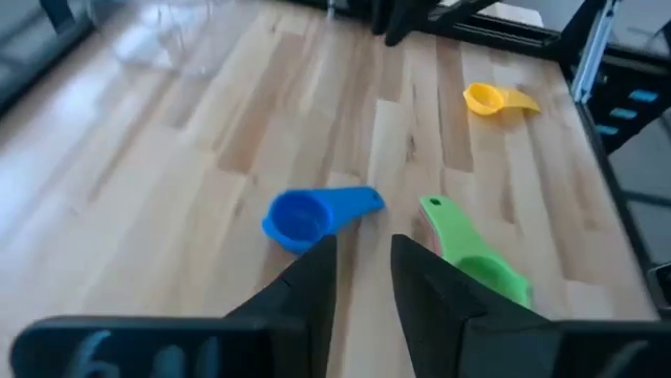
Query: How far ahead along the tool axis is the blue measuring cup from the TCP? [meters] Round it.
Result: 0.22 m
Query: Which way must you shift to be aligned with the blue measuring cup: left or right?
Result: left
